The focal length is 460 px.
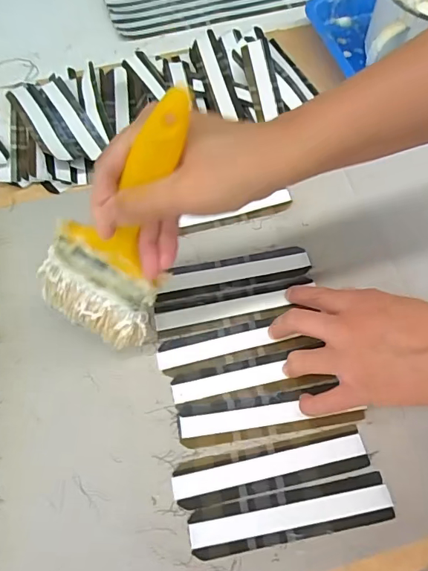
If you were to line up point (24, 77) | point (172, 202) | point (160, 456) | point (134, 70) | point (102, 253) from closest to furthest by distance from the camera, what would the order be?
point (172, 202)
point (102, 253)
point (160, 456)
point (134, 70)
point (24, 77)

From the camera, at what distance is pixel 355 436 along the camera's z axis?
1.129ft

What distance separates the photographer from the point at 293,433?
13.64 inches

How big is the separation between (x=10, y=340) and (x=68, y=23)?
0.41 metres

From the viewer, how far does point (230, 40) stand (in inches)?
20.71

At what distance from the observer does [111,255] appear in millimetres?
301

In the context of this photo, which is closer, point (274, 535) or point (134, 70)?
point (274, 535)

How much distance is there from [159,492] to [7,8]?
1.929 ft

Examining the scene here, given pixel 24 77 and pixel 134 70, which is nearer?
pixel 134 70

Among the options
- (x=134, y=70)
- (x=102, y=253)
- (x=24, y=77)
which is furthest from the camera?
(x=24, y=77)

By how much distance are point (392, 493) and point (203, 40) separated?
0.49 metres

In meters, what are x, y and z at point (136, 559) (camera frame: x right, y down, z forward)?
(-0.052, 0.184, 0.307)

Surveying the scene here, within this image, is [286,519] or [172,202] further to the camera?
[286,519]

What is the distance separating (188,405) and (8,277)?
201 mm

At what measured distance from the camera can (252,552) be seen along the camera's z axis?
30.9 cm

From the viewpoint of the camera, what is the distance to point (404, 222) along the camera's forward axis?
0.44m

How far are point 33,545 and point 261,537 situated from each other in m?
0.16

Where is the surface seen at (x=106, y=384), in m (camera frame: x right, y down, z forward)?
(-0.086, 0.079, 0.363)

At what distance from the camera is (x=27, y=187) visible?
45.8cm

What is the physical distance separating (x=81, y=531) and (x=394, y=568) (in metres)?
0.21

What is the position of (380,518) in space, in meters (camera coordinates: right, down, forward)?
(0.116, 0.162, 0.316)

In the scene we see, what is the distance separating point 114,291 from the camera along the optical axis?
1.046 ft

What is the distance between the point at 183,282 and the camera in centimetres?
40.8
